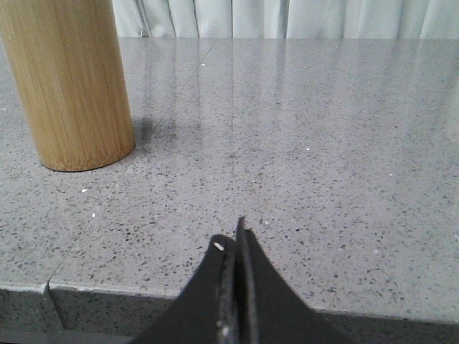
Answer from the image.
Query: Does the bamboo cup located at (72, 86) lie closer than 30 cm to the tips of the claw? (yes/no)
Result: Yes.
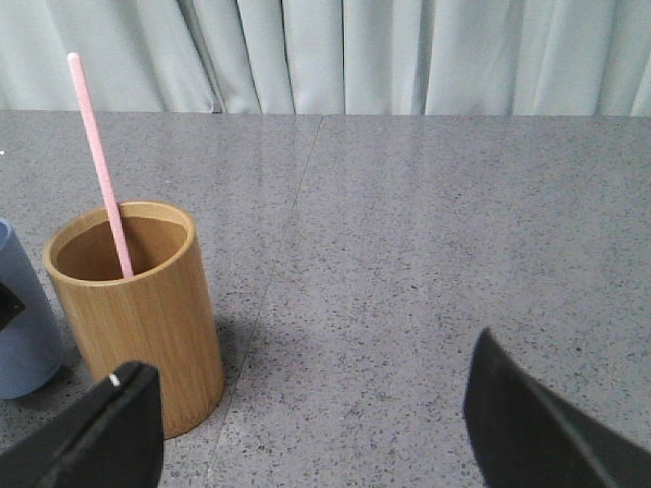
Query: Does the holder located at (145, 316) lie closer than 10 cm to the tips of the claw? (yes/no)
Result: No.
